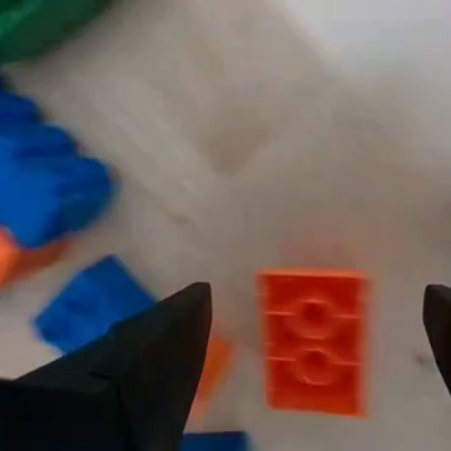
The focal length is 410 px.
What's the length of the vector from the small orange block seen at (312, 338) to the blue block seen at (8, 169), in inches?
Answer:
roughly 4.0 in
